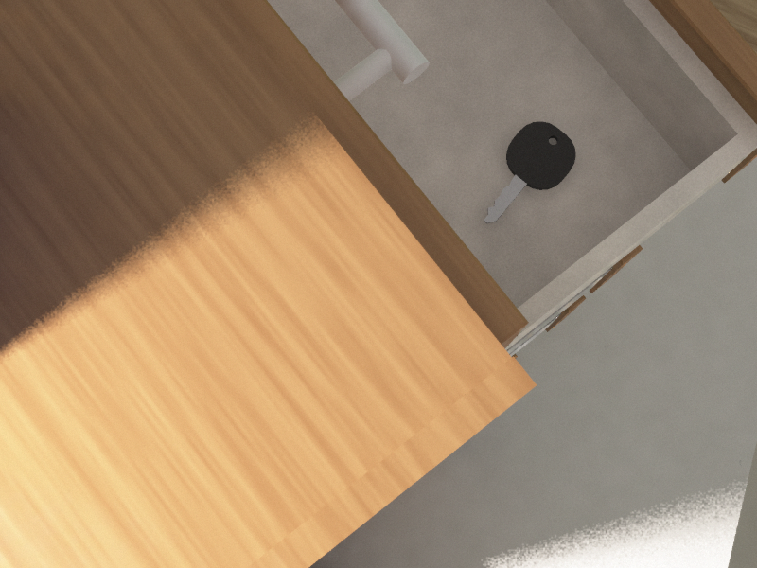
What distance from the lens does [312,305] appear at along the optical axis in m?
0.33

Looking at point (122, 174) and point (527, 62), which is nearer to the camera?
point (122, 174)

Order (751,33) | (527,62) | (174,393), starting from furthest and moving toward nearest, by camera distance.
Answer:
(751,33) > (527,62) > (174,393)

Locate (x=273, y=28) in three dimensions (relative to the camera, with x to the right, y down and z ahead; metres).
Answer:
(-0.031, -0.075, 0.358)

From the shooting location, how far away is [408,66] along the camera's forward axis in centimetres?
39.2

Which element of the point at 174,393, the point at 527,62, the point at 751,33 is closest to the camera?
the point at 174,393

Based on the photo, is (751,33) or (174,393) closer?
(174,393)

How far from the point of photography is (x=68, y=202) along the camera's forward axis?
33.7cm

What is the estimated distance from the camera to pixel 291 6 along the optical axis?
1.767 feet

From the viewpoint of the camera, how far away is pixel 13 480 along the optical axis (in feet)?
1.07

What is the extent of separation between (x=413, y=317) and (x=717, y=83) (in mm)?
200

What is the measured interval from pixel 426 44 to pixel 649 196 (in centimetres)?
11.7

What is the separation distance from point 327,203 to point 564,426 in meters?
0.49

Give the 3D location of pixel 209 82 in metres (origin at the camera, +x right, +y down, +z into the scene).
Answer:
(-0.047, -0.056, 0.343)

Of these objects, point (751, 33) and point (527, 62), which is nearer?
point (527, 62)

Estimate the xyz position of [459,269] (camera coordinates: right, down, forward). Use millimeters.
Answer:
(23, -4, 347)

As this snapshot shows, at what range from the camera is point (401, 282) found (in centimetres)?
33.4

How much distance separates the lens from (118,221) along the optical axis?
33.7 centimetres

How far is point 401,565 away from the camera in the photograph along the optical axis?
78.1cm

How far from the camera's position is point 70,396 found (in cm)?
32.9

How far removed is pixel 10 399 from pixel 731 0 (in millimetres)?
660

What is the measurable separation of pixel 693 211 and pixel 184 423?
565mm

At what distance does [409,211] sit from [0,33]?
12.6cm
